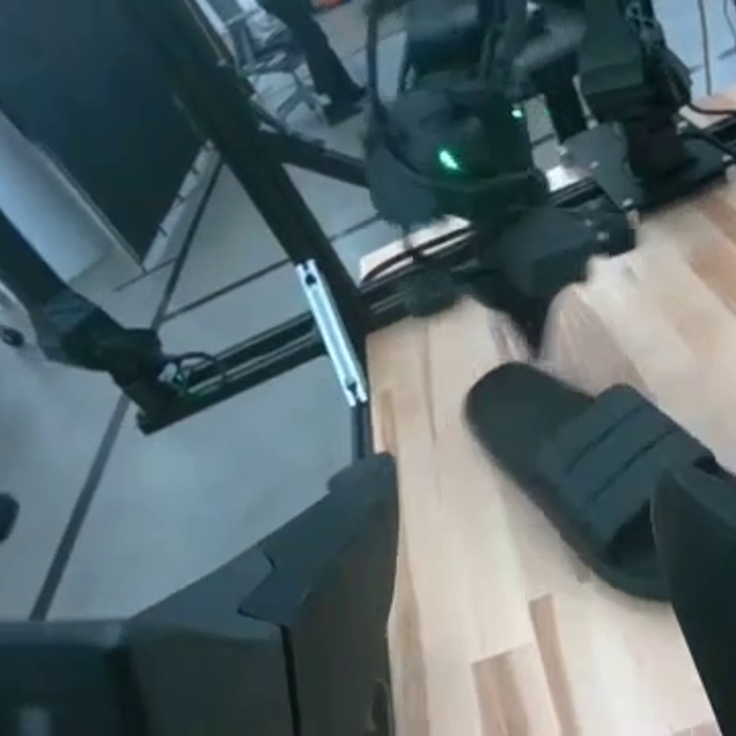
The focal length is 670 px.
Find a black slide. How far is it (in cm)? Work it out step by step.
Location: (581, 448)
Endpoints: (546, 516), (655, 407)
Span in pixels = √((655 − 546)² + (516 − 407)²) = 154 px
True span ≈ 9.9 cm
Distance from the camera = focal length × true span / span in pixels = 670 × 9.9 / 154 = 43.1 cm
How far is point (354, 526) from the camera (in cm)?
7.9
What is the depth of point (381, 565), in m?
0.09
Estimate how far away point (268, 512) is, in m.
1.99
